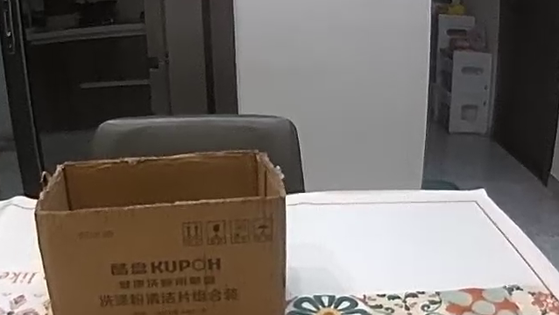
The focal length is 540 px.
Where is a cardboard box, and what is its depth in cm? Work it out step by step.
Position in the image: (154, 250)
Opposite edges: (42, 256), (285, 240)
Apparent size = √((285 − 42)² + (256 − 240)²) = 244 px
Real size ≈ 22.7 cm
Depth = focal length × real size ÷ apparent size = 540 × 22.7 ÷ 244 = 50.2 cm
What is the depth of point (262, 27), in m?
1.52
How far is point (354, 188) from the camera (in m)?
1.70
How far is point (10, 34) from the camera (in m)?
1.68
